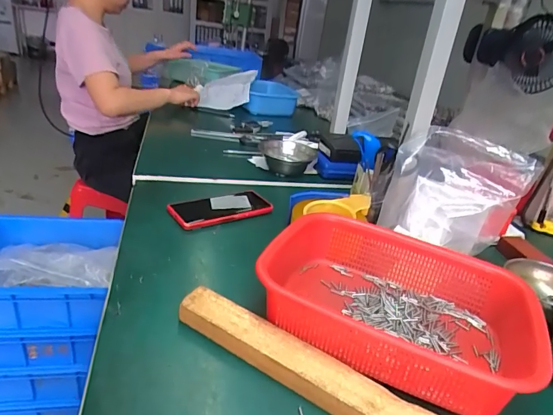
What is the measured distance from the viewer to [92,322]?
822 mm

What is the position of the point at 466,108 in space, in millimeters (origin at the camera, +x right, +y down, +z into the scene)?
(439, -230, 937)

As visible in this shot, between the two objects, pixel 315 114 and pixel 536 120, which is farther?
pixel 315 114

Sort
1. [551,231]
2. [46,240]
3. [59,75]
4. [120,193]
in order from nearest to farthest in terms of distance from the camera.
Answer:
[551,231]
[46,240]
[59,75]
[120,193]

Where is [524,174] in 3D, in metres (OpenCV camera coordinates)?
(0.333, -0.045, 0.544)

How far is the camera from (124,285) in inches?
19.04

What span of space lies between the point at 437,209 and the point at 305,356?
0.329 meters

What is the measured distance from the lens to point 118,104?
1.129 m

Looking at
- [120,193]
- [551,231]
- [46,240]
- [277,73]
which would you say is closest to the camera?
[551,231]

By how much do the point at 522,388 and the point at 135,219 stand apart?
0.528 m

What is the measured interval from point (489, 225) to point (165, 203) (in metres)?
0.508

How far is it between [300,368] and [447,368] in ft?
0.421

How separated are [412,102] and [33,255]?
2.896ft

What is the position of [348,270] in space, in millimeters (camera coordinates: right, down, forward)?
(99, 87, 559)

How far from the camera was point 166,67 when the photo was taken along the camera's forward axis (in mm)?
1645

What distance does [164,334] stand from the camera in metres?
0.426

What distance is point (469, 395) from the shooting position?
0.357 metres

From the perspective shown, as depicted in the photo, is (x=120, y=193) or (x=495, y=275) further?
(x=120, y=193)

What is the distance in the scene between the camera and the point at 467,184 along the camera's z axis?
1.890 ft

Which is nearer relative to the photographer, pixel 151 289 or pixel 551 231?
pixel 151 289

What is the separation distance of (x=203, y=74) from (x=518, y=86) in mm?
1181

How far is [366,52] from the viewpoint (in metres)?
1.835

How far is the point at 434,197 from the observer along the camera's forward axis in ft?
1.972
